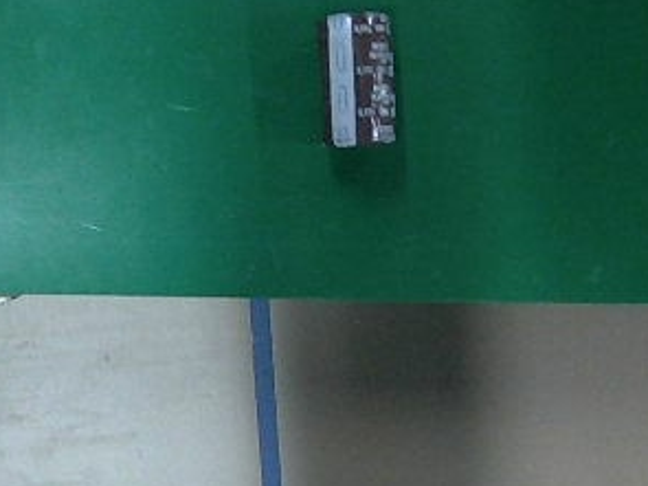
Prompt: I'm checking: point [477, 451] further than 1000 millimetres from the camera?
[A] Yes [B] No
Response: [B] No

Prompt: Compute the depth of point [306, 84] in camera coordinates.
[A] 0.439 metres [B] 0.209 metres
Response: [A] 0.439 metres

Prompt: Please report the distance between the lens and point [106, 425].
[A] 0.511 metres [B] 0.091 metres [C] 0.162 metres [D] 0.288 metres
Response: [A] 0.511 metres

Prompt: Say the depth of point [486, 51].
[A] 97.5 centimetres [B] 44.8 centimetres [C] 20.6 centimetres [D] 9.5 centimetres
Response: [B] 44.8 centimetres

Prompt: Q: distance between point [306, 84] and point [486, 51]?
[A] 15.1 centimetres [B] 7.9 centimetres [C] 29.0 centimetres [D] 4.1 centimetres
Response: [B] 7.9 centimetres

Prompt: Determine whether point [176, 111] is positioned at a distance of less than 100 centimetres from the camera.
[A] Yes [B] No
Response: [A] Yes

